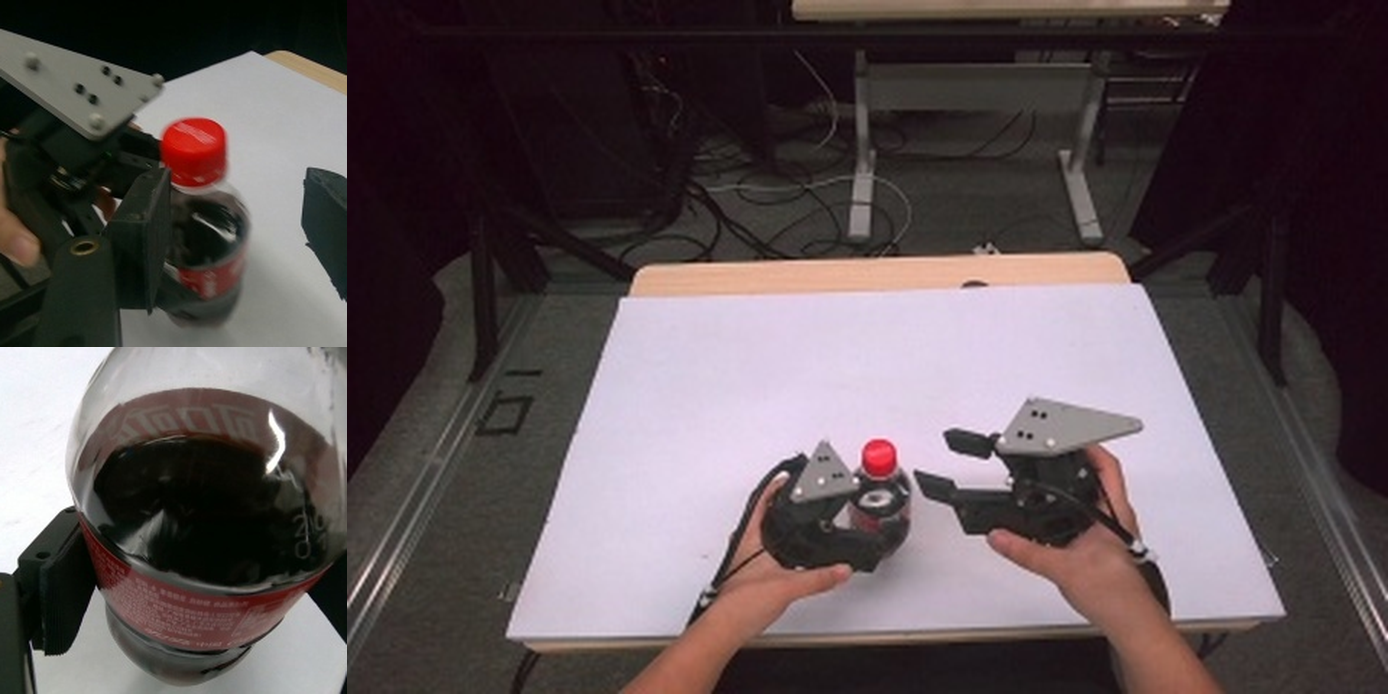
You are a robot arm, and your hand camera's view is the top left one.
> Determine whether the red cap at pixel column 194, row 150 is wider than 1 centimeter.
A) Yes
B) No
A) Yes
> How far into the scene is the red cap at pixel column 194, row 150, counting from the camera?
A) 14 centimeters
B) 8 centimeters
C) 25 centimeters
A) 14 centimeters
